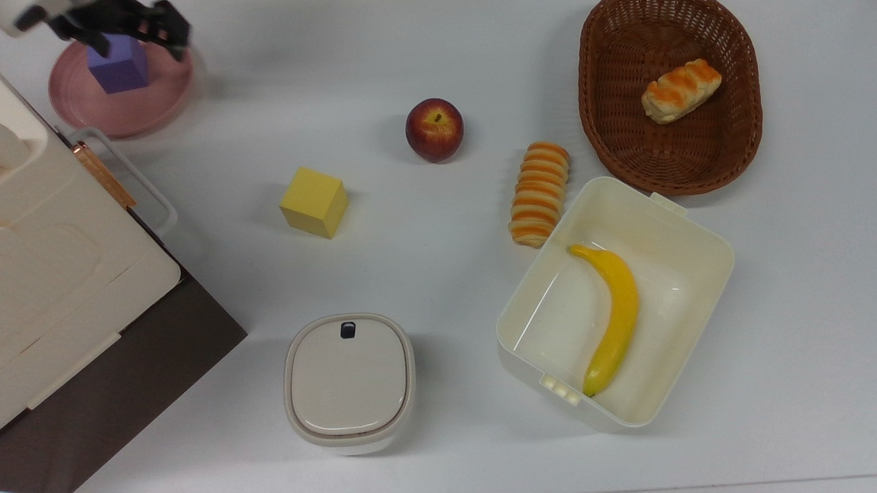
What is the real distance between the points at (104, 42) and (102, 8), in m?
0.155
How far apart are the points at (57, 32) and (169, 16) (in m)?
0.140
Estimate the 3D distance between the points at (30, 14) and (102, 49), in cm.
18.6
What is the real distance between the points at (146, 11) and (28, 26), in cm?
12.5
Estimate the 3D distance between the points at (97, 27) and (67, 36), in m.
0.103
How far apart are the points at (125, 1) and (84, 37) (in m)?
0.100
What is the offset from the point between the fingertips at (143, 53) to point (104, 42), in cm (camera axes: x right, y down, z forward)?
-4.2, -1.0, -1.2
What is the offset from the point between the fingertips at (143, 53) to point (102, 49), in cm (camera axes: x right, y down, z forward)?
-4.3, 0.0, -1.6
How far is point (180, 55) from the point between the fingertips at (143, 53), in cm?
5.3
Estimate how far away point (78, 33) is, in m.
0.796
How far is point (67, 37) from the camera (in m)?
0.791
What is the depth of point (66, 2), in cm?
65.9
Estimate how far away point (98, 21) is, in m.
0.712
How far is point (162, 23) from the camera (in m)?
0.751
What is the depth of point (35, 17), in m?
0.655
